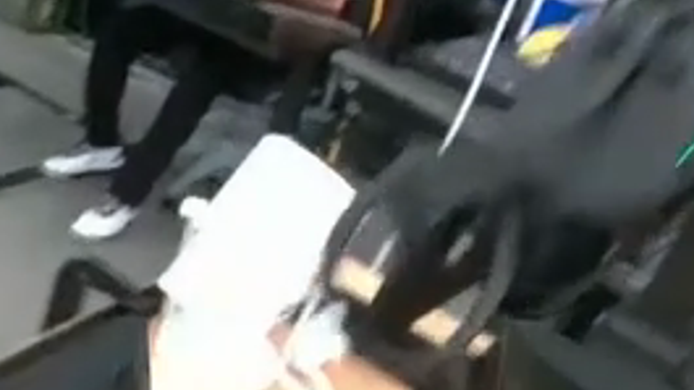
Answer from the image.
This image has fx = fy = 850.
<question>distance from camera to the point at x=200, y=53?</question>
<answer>Roughly 232.5 cm from the viewpoint.</answer>
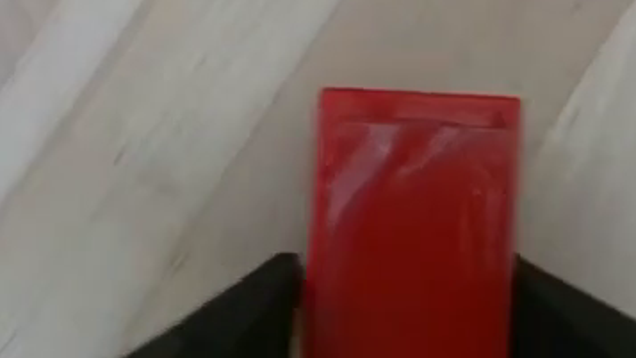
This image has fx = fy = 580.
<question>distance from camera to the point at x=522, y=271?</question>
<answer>Roughly 9.4 cm from the viewpoint.</answer>
